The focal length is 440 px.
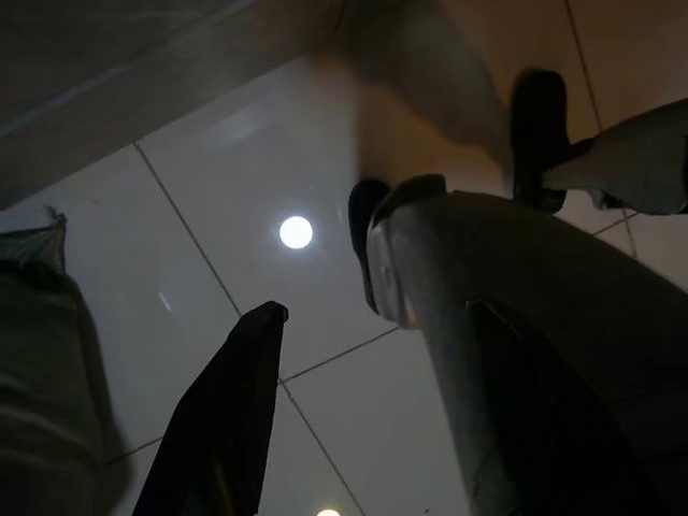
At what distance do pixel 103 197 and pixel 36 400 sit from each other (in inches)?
10.48

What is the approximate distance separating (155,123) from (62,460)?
1.432ft

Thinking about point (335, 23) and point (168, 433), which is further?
point (335, 23)

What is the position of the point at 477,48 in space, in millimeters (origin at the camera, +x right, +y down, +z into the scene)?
(172, -269, 579)

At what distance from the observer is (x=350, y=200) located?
0.626 meters

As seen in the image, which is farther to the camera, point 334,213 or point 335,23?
point 334,213

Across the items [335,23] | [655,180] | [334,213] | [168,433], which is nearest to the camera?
[168,433]

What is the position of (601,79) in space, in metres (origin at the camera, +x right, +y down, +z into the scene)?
(0.357, -0.243, 0.614)

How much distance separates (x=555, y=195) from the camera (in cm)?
62.6

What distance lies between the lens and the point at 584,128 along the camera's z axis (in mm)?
615

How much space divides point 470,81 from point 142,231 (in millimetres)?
493

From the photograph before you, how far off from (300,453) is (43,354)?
40.9cm

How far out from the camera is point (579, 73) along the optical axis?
60.1cm

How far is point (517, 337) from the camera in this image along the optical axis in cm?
8.7

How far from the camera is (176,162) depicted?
590 millimetres

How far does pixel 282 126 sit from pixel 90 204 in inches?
11.03

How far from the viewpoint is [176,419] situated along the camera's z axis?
0.070m

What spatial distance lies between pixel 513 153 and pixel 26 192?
641 mm

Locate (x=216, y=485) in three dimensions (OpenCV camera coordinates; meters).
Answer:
(-0.020, 0.035, 0.065)

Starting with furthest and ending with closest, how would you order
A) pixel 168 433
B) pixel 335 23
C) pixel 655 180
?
pixel 335 23
pixel 655 180
pixel 168 433

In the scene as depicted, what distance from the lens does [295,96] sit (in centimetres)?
57.3

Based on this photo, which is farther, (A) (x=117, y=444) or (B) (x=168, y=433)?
(A) (x=117, y=444)

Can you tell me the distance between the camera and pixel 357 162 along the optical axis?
60.9 cm
